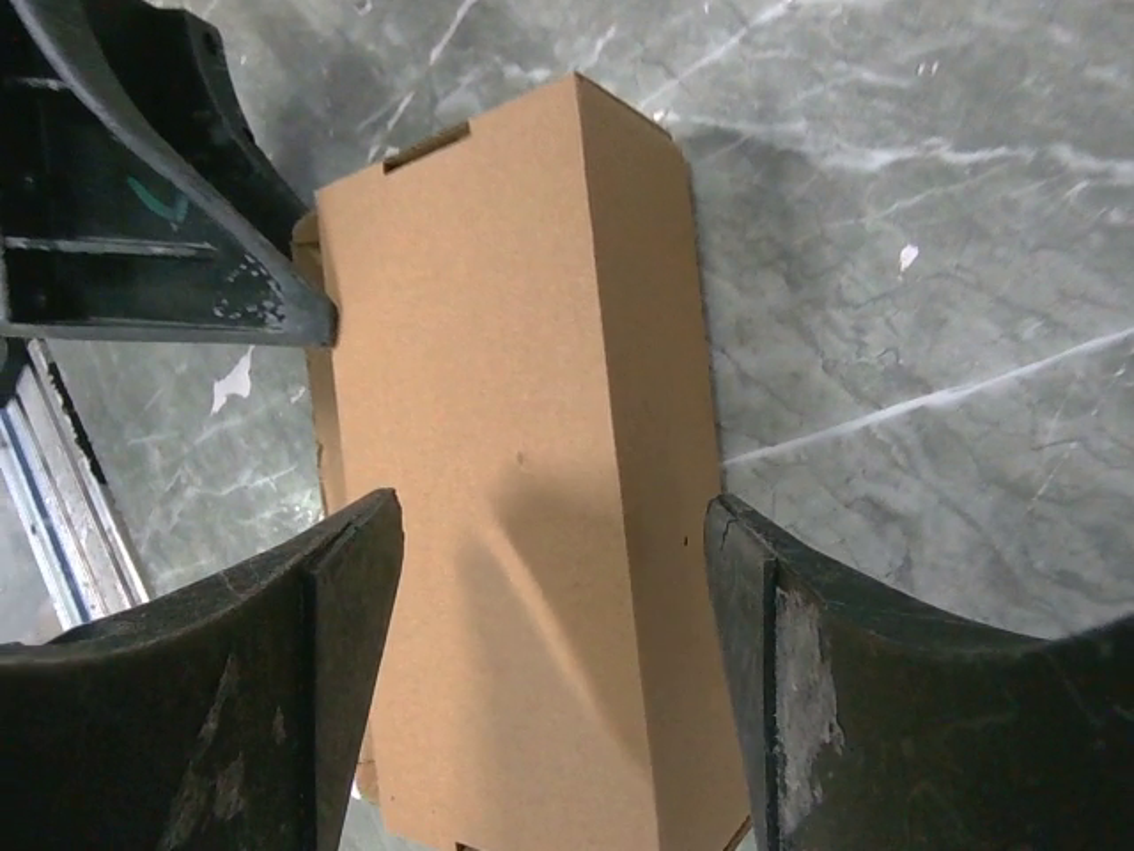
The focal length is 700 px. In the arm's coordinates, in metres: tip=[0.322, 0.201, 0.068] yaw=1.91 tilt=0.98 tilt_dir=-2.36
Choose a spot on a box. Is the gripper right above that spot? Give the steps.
Box: pixel (514, 380)
Going straight down, the gripper lands at: (572, 497)
Gap right in the picture: about -0.015 m
Gap up in the picture: about 0.026 m
Picture right, in the arm's axes = (cos(yaw), sin(yaw)) = (cos(1.91), sin(1.91)) = (-0.333, 0.943)
Picture up, in the arm's axes = (-sin(yaw), cos(yaw)) = (-0.943, -0.333)
Move = gap right * picture right + gap up * picture up = -0.015 * (-0.333, 0.943) + 0.026 * (-0.943, -0.333) = (-0.020, -0.023) m
New position = tip + move = (0.322, 0.201) + (-0.020, -0.023) = (0.302, 0.178) m
Distance to move = sqrt((-0.020)^2 + (-0.023)^2) = 0.030 m
Lined up (within 0.02 m)? 0.030 >= 0.02, so no
